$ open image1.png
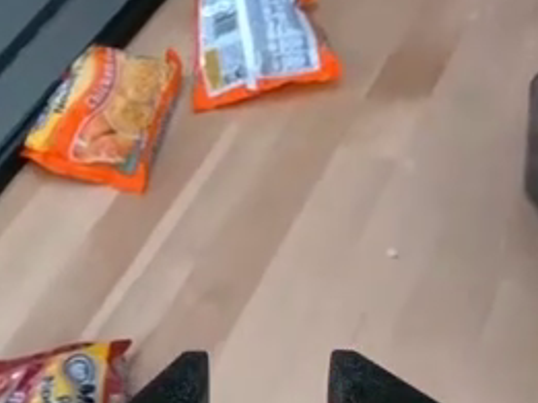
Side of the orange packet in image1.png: left.
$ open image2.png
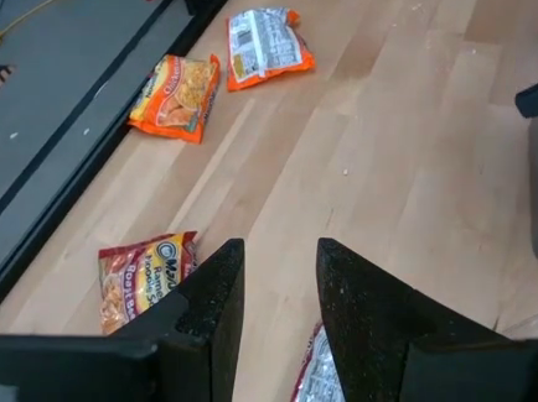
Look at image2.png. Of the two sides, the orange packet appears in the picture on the left.
